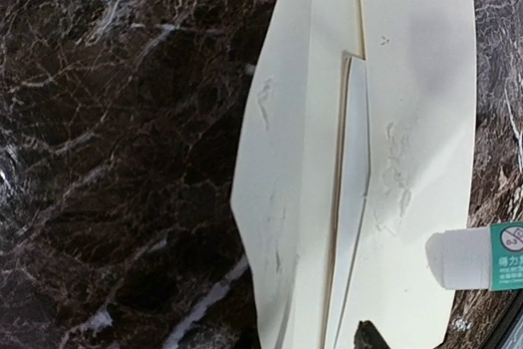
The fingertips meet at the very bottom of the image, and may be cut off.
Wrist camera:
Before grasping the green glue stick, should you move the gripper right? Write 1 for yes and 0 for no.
1
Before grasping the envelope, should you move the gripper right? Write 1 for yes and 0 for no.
1
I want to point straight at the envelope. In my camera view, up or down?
Up.
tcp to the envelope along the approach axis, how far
5.5 cm.
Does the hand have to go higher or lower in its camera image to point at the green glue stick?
Up.
